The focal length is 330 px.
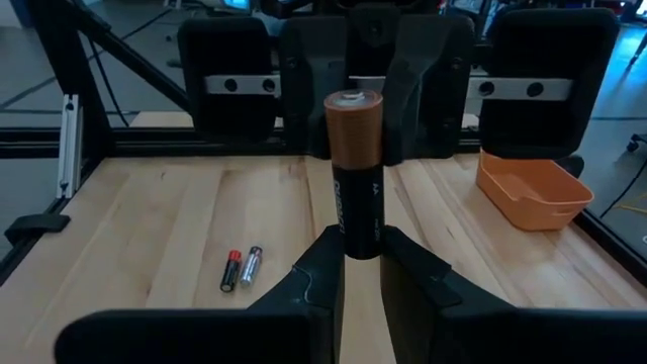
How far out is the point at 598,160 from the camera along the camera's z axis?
2.419 meters

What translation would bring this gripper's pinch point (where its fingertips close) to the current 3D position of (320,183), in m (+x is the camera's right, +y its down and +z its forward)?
(-0.018, -0.020, 0.411)

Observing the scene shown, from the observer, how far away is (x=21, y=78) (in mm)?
2829

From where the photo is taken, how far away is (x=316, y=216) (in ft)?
1.495

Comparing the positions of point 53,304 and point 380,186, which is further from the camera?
point 53,304

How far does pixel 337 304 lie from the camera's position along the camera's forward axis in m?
0.068

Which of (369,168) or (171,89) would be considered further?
(171,89)

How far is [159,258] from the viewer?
37.9 cm

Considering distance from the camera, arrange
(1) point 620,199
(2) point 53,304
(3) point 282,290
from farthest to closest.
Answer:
(1) point 620,199 > (2) point 53,304 > (3) point 282,290

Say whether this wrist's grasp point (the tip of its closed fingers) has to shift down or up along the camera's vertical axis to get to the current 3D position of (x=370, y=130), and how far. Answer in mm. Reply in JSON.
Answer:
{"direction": "up", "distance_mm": 33}

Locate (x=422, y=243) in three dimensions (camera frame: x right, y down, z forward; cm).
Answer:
(12.5, 7.7, 42.6)

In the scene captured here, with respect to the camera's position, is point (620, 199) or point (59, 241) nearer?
point (59, 241)

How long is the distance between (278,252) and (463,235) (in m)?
0.249

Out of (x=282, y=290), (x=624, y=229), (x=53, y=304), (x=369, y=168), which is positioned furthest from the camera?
(x=624, y=229)

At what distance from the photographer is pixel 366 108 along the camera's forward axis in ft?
0.273

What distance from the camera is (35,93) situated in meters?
2.635

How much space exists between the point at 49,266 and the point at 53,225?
63 millimetres

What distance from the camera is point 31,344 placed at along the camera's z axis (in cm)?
29.1

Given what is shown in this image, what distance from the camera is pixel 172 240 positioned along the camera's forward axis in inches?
15.82

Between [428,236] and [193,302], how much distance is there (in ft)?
0.970

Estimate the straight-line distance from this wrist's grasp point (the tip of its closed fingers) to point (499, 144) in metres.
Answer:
0.088

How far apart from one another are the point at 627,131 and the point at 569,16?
3791mm

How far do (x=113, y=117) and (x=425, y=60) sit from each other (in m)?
0.682

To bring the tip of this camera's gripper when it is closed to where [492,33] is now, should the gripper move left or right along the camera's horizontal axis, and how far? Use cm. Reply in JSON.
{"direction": "right", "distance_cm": 6.1}

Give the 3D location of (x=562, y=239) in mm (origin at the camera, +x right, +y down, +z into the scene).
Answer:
(327, 76, 449)

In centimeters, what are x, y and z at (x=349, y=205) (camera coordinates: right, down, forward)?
(0.7, 0.6, 9.5)

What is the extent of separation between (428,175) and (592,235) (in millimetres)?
240
